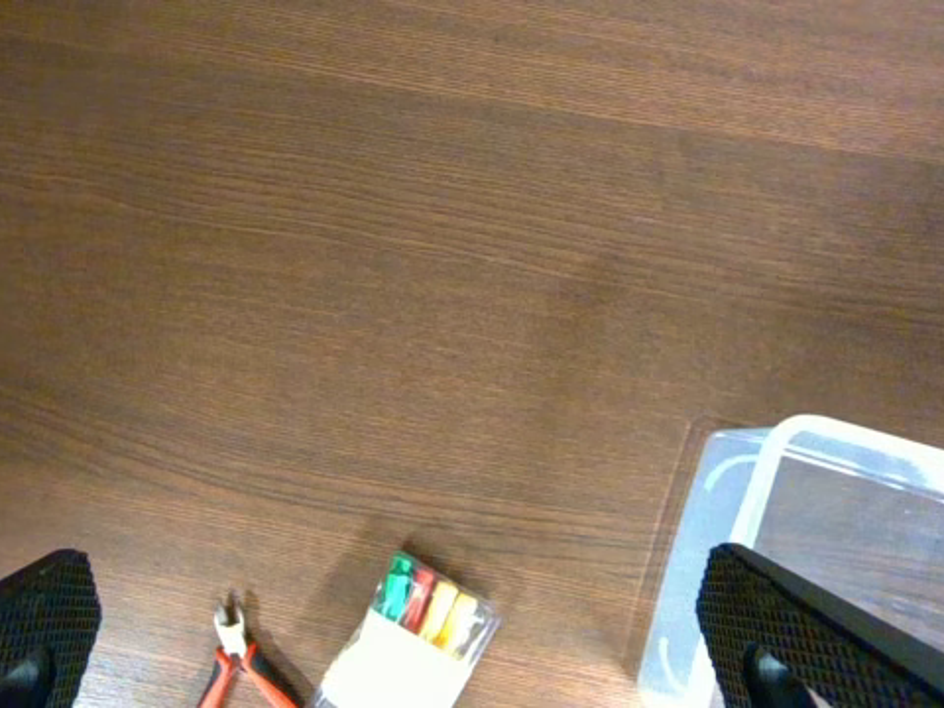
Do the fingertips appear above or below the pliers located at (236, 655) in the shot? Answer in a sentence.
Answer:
The fingertips appear above the pliers located at (236, 655) in the shot.
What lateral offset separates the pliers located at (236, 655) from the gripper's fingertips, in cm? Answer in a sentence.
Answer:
The lateral move that lines the hand up with the pliers located at (236, 655) is 9.8 centimeters to the left.
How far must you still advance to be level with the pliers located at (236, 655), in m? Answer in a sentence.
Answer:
The fingertips would come level with the pliers located at (236, 655) after a forward move of 0.189 meters.
